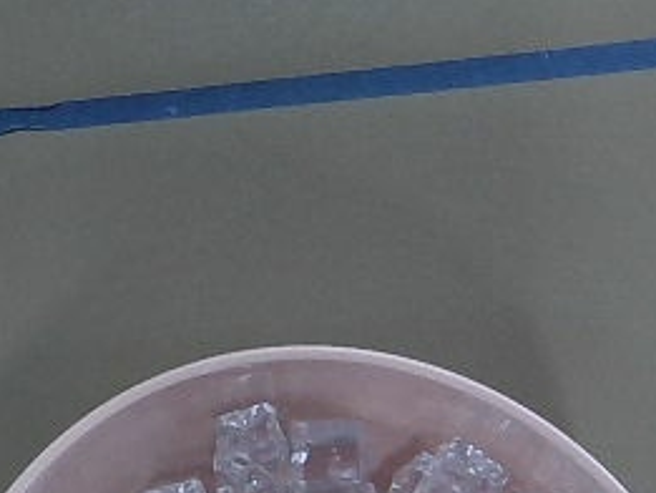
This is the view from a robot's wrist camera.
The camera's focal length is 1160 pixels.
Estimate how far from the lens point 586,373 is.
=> approx. 40.0 cm
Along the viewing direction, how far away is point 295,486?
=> approx. 35.8 cm
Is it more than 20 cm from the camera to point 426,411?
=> yes
